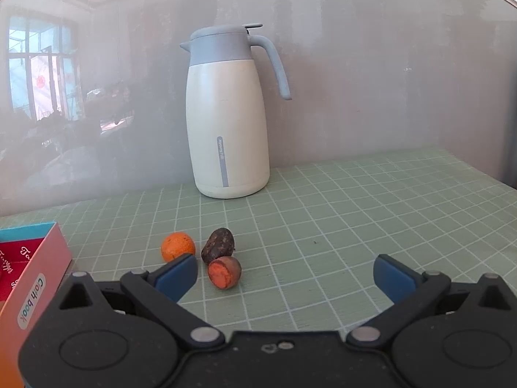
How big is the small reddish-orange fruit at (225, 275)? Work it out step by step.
True span ~ 3.1 cm
Endpoints: (218, 257), (231, 287)
Span in the image = sqrt((231 - 218)**2 + (287 - 257)**2) = 33 px
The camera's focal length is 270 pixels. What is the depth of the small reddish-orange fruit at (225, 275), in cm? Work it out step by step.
Distance from the camera = focal length * true span / span in the image = 270 * 3.1 / 33 = 25.4 cm
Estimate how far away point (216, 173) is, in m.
0.40
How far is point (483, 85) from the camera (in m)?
0.62
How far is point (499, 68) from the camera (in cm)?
62.1
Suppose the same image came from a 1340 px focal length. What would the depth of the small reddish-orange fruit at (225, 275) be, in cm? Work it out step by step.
Distance from the camera = focal length * true span / span in the image = 1340 * 3.1 / 33 = 125.9 cm
